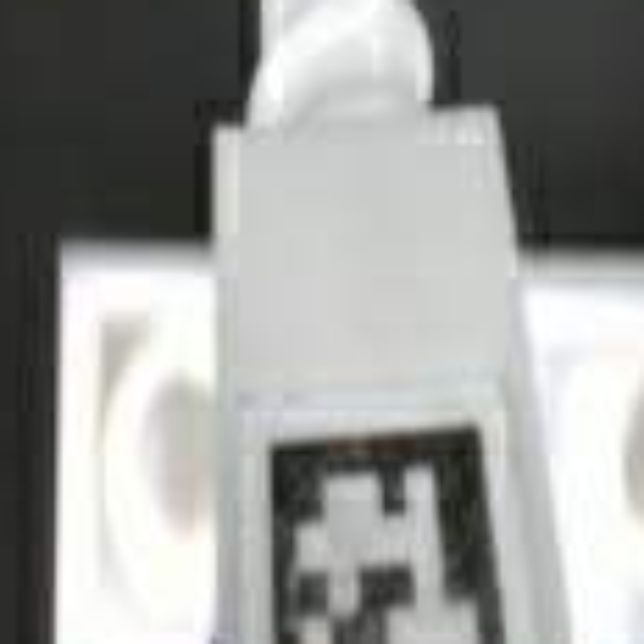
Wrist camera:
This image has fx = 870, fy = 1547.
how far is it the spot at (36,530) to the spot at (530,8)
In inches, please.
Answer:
Approximately 5.7 in
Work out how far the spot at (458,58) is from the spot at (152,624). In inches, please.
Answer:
Approximately 4.3 in
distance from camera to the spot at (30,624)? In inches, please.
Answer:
Approximately 8.4 in
